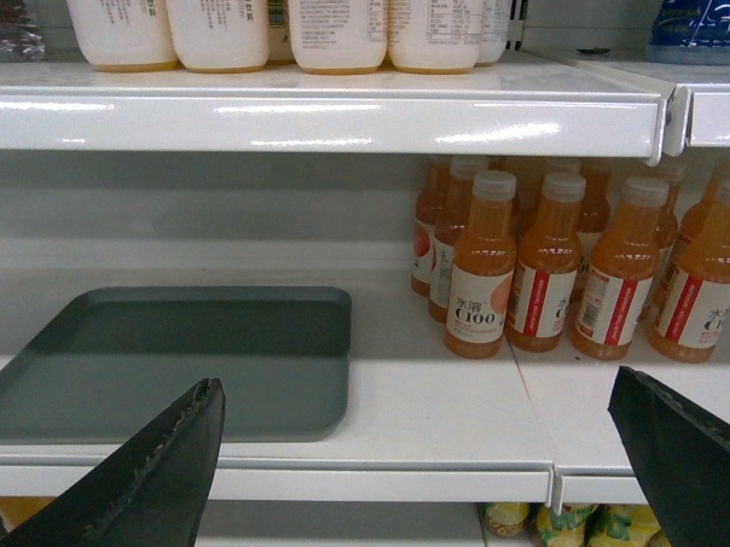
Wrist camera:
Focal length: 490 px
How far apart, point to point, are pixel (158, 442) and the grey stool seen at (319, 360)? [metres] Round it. This photo doesn't show any grey stool.
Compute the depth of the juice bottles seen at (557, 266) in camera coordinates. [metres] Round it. approximately 0.48 m
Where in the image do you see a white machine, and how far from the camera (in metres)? This photo doesn't show any white machine.
